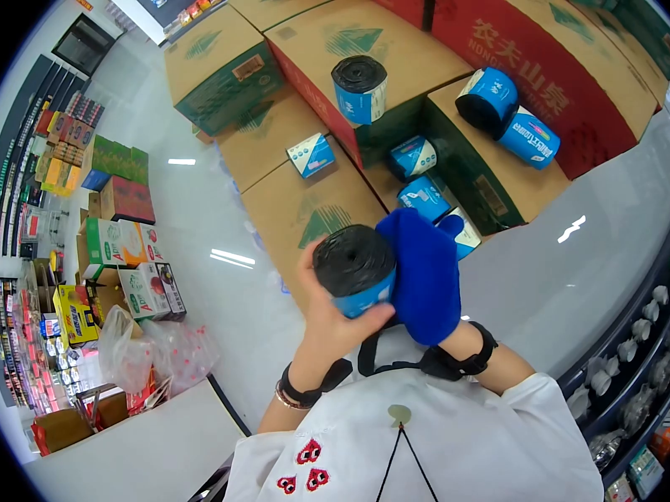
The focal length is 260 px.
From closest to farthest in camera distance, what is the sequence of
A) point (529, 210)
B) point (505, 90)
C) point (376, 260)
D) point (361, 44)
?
1. point (376, 260)
2. point (505, 90)
3. point (529, 210)
4. point (361, 44)

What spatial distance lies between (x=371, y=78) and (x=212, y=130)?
0.520 metres

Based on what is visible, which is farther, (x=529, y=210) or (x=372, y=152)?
(x=372, y=152)

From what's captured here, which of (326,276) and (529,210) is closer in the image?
(326,276)

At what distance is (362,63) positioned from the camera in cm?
28.2

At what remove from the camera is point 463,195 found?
465 millimetres

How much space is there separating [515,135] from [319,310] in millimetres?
347

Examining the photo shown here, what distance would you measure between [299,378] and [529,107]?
1.751 ft

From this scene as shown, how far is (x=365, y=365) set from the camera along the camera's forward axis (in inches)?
16.64

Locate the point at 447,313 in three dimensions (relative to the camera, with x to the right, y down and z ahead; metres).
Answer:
(0.115, 0.064, 0.242)

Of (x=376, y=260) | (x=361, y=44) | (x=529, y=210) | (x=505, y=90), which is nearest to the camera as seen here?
(x=376, y=260)

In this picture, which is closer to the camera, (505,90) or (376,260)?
(376,260)

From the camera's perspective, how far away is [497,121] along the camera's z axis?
0.282 metres

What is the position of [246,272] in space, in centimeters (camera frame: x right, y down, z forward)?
(-58.1, 13.7, 161.0)

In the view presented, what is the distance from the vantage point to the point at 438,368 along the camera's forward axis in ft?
0.995

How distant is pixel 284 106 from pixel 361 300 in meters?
0.585

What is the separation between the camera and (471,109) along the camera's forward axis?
0.300 metres

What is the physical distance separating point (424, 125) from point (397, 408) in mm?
475

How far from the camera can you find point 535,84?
23.7 cm

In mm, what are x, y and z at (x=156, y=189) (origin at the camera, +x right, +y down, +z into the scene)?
(-1605, -546, 1849)

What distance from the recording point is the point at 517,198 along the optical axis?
0.310 m

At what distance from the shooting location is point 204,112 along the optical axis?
532mm

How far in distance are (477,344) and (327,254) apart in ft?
0.685
